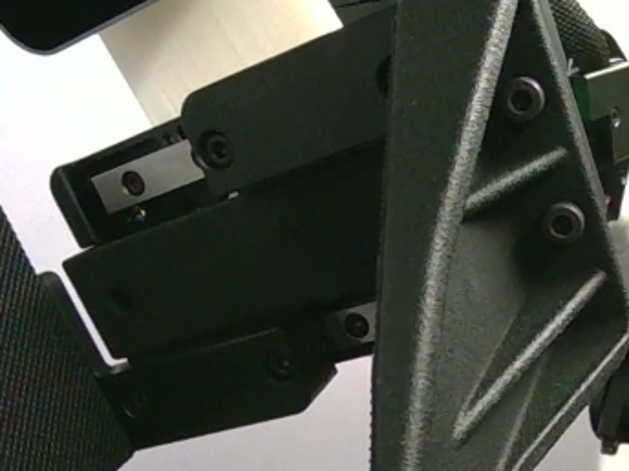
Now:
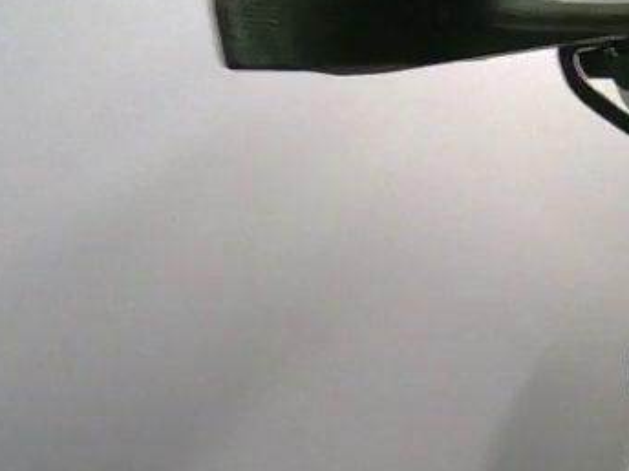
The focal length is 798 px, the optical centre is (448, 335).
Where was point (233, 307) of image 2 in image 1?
hidden
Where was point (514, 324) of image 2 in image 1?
hidden
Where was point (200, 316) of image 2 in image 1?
hidden
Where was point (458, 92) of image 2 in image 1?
hidden
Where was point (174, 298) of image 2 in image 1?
hidden
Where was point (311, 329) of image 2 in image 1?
hidden
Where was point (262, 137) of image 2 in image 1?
hidden
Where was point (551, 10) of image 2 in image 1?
moved
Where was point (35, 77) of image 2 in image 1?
out of view
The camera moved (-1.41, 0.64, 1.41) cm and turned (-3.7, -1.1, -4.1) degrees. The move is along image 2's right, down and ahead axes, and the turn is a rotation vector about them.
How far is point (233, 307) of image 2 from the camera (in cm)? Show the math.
Match in image 1: hidden, so can't triangulate
Estimated depth ~ 69.3 cm
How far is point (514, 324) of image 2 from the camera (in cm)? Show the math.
Match in image 1: hidden, so can't triangulate
Estimated depth ~ 70.3 cm
